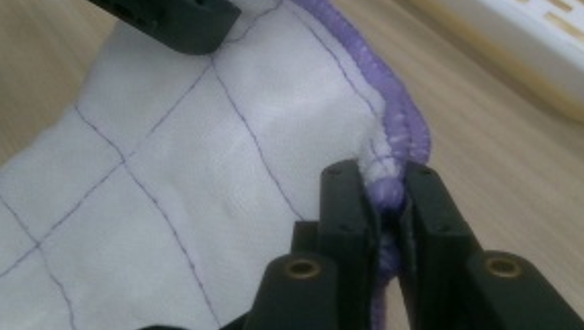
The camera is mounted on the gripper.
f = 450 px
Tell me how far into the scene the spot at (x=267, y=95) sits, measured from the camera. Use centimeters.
~13.0 centimetres

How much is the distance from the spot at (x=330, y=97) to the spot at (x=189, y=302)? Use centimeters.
~7.2 centimetres

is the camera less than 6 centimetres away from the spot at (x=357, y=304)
Nope

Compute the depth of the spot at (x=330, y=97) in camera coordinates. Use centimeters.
~11.3 centimetres

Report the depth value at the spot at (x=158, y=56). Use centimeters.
~16.0 centimetres

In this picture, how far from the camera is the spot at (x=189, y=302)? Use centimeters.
~13.2 centimetres

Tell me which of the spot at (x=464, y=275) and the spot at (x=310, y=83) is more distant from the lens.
The spot at (x=310, y=83)

